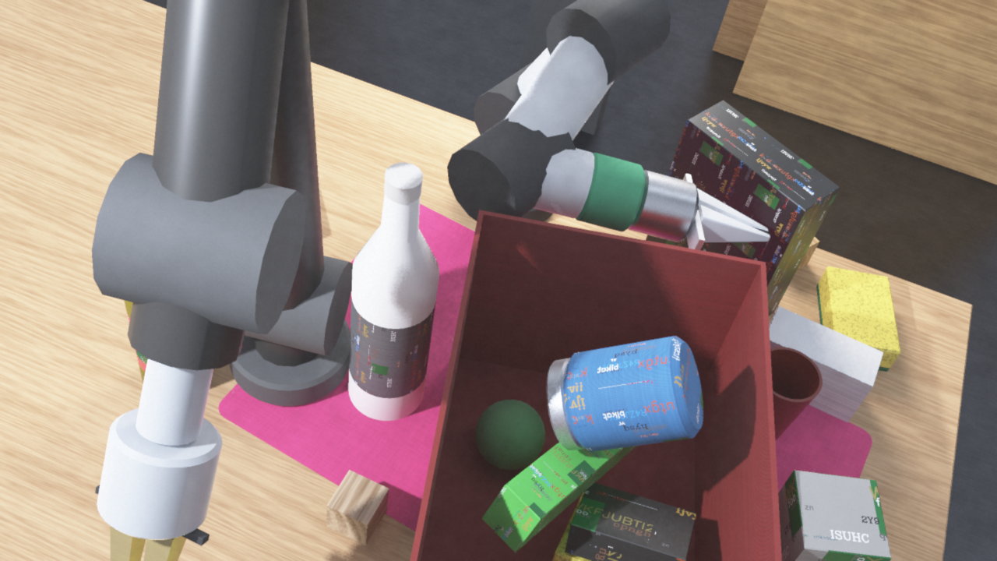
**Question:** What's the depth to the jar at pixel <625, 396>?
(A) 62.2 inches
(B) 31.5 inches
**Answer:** B

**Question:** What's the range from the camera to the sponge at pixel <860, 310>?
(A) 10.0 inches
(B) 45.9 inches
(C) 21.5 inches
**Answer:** B

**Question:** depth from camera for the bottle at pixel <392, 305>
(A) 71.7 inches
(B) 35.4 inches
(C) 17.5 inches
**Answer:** B

